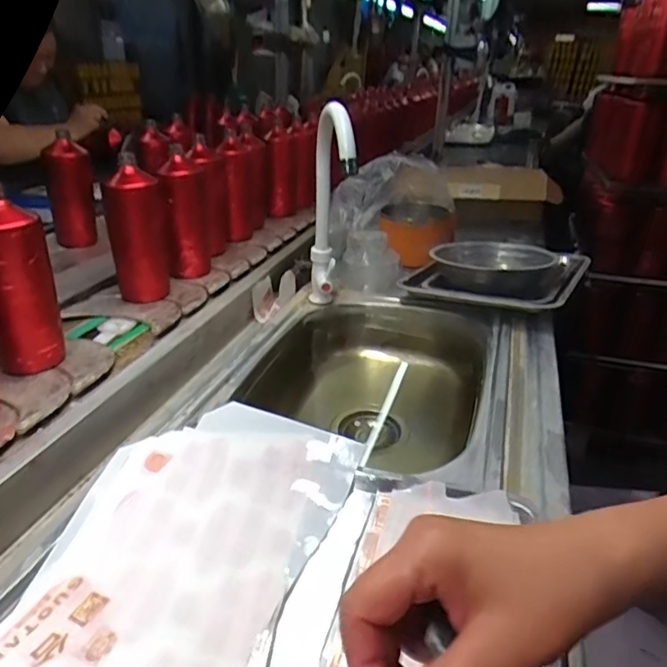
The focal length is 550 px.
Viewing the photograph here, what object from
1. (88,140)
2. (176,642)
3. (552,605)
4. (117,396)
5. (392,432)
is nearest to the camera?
(552,605)

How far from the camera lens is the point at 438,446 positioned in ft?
2.859

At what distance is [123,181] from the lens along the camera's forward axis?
80.9cm

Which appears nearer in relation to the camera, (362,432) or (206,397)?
(206,397)

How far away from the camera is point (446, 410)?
0.857 metres

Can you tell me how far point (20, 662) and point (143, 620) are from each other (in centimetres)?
7.7

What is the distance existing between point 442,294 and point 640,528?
609 millimetres

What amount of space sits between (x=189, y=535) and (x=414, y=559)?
282 millimetres

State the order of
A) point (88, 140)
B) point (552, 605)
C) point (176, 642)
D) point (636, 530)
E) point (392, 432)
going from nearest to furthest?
point (552, 605) → point (636, 530) → point (176, 642) → point (392, 432) → point (88, 140)

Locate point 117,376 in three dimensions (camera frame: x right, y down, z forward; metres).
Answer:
(-0.252, 0.050, 0.646)

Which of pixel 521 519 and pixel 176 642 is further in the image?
pixel 521 519

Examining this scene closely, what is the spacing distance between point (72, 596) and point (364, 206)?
0.898 m

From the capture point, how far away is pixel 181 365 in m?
0.743

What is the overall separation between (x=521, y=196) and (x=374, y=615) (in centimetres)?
126.6

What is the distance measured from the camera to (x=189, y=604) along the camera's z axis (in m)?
0.407

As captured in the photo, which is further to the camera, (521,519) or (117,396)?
(117,396)

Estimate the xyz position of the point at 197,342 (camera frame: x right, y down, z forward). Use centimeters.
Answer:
(-18.9, 1.2, 76.5)

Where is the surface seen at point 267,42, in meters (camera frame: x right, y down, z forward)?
(-0.285, -1.261, 2.393)

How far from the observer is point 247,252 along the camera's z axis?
108.5 cm

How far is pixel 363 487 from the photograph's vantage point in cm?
51.5

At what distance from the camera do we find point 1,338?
0.657m

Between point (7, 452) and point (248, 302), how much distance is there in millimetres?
443

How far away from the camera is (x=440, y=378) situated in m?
0.851
